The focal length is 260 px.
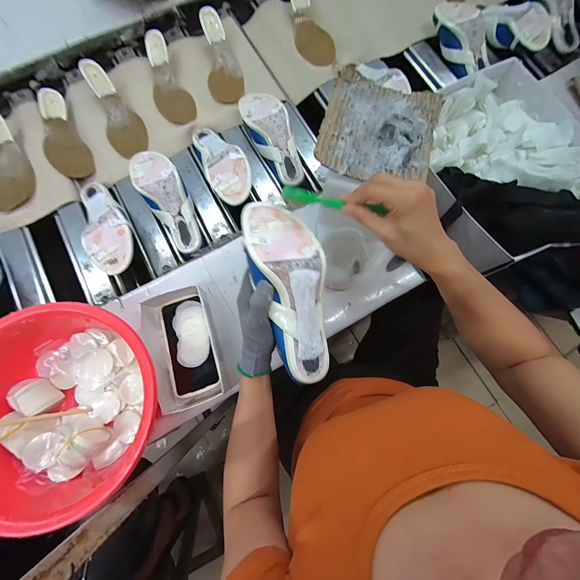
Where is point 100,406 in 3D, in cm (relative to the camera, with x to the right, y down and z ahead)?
(-31.4, 19.3, 43.8)

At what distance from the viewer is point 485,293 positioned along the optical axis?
1.034ft

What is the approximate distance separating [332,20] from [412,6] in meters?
0.206

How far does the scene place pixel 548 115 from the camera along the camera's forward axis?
19.63 inches

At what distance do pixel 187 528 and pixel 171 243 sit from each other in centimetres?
95.6

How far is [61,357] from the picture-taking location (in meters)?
0.456

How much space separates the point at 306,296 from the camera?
1.024 ft

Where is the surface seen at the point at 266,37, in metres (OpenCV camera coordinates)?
(-0.062, -0.657, 0.688)

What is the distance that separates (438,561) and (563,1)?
1.219m

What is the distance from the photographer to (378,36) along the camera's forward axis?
69.5cm

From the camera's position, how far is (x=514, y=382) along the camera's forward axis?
327 millimetres

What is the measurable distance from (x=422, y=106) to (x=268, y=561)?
1.862 feet

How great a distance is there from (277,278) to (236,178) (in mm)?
318

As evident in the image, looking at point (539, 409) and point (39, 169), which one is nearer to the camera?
point (539, 409)

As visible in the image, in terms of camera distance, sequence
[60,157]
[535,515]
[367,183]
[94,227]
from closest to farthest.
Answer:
1. [535,515]
2. [367,183]
3. [94,227]
4. [60,157]

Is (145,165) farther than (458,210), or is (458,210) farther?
(145,165)

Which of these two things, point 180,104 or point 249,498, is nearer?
point 249,498

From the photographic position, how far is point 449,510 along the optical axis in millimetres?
195

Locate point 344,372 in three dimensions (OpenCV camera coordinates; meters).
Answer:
(0.107, 0.163, 0.519)

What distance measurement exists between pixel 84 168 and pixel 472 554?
854 millimetres

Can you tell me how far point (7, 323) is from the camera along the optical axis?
37.9 centimetres

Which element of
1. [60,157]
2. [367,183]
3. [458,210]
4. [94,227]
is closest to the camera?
[367,183]

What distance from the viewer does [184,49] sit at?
65.3cm
